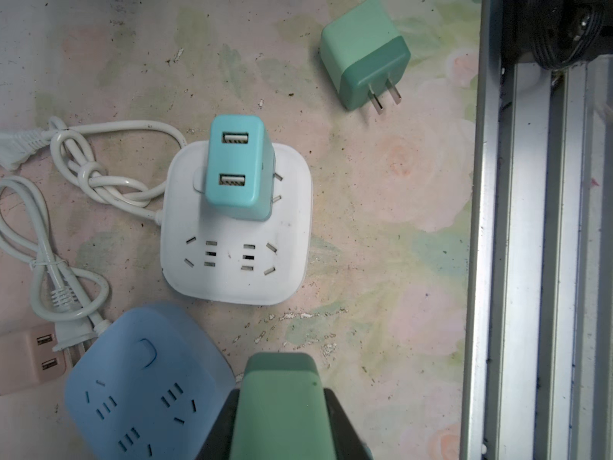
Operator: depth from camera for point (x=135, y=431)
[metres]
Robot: 0.149 metres.
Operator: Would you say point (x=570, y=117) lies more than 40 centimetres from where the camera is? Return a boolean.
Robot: False
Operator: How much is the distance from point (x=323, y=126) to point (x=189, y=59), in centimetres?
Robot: 11.6 centimetres.
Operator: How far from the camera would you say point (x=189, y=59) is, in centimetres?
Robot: 19.9 centimetres.
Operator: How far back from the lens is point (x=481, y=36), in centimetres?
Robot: 19.7 centimetres.
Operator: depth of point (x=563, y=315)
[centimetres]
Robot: 18.1 centimetres.
